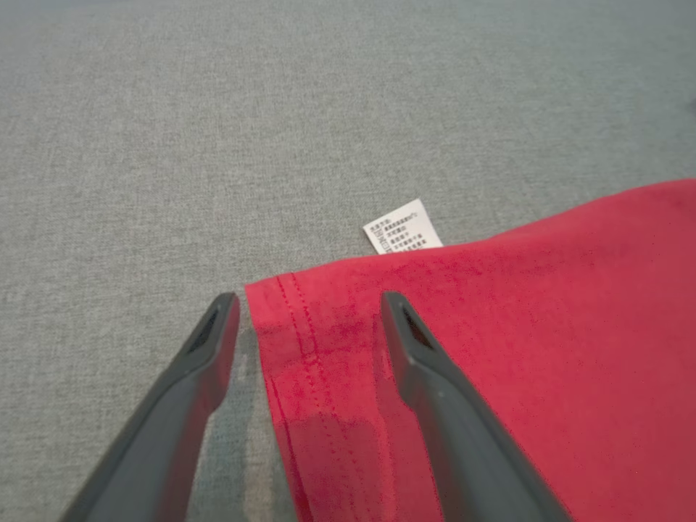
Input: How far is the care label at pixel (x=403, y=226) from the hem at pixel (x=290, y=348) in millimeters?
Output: 70
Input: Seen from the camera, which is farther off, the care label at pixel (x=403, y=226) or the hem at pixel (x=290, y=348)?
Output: care label
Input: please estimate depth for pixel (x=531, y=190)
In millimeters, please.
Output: 170
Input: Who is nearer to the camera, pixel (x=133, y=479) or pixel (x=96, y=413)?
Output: pixel (x=133, y=479)
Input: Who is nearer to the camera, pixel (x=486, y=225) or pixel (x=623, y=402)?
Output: pixel (x=623, y=402)
